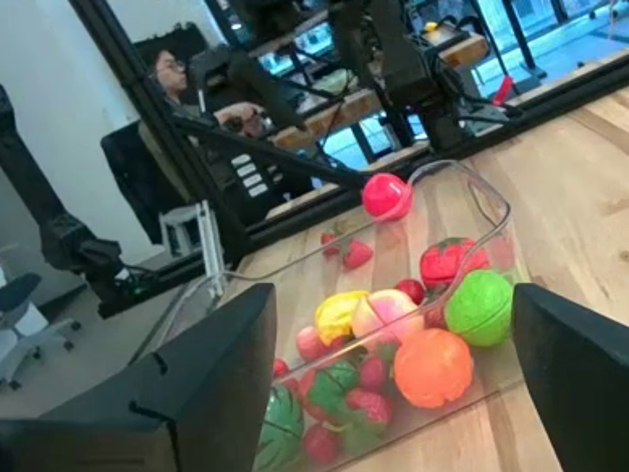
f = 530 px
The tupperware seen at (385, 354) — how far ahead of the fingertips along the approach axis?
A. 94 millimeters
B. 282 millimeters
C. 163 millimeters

C. 163 millimeters

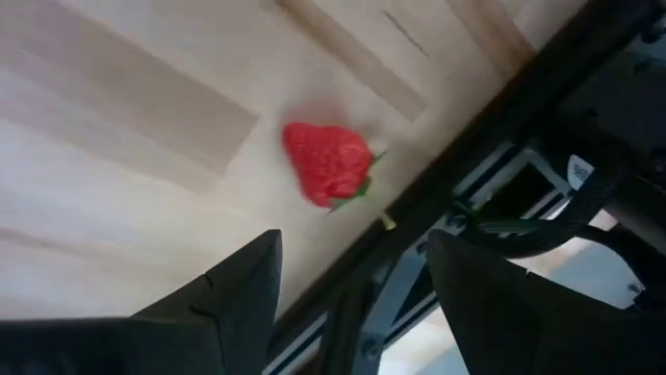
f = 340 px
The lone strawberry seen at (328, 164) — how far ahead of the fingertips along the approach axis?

21 millimeters

